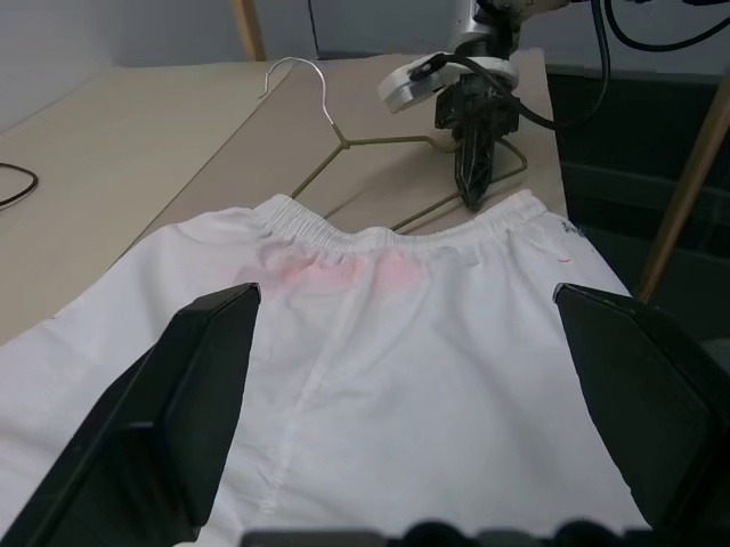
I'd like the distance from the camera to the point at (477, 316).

29.2 cm.

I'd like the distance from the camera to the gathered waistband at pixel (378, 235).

35.4 cm.

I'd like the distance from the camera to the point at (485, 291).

30.6 cm.

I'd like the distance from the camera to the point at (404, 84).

37.8 cm.

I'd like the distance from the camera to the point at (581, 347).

9.4 cm.

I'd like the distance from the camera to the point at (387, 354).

27.7 cm.

